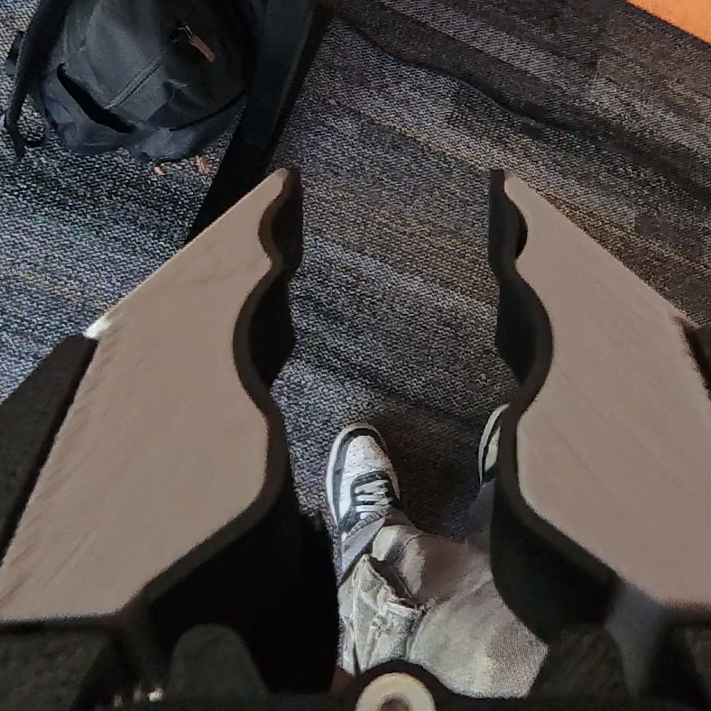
what is distance of the black backpack at column 140, row 48 to the camera
Report lengths in millimetres. Leave out the unit.
847
how far away is the black backpack at column 140, row 48 from pixel column 455, row 697
Report lengths in millimetres. Leave out the unit.
924
Measure the straight-line distance from pixel column 415, row 392 to the table leg at column 281, row 38. Report lengths in millimetres. Leave out the unit.
640
Which has the larger distance to the camera, the table leg at column 281, row 38 or pixel column 597, row 677?
table leg at column 281, row 38
